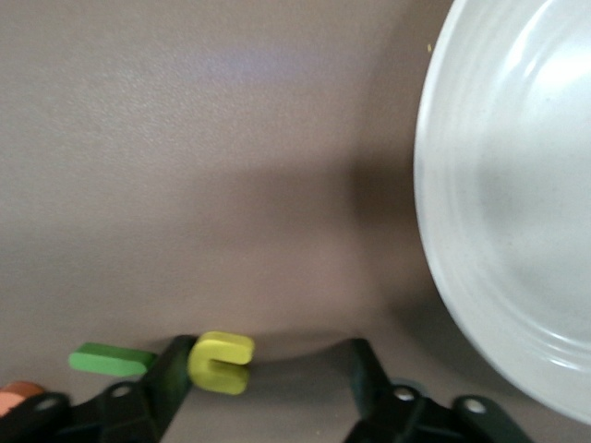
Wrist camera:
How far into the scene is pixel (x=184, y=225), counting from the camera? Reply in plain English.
Roughly 0.139 m.
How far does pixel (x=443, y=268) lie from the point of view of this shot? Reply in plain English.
It's roughly 0.118 m from the lens.
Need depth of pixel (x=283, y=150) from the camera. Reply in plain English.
0.132 m from the camera.
